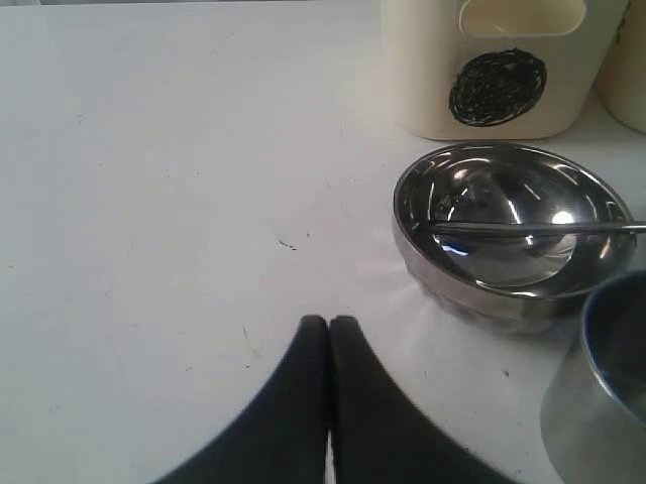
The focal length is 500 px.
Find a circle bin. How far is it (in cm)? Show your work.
Position in the image: (494, 71)
Endpoints: (389, 70), (598, 70)
Span in pixels = 598 - 389 = 209 px
Actual span: about 14.6 cm
Depth = focal length * actual span / span in pixels = 500 * 14.6 / 209 = 34.9 cm
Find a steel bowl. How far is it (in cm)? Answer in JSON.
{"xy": [505, 264], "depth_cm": 26.5}
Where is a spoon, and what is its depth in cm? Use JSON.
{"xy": [534, 229], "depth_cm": 25.7}
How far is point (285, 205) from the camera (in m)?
0.349
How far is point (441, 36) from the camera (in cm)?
32.7
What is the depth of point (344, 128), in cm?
42.6
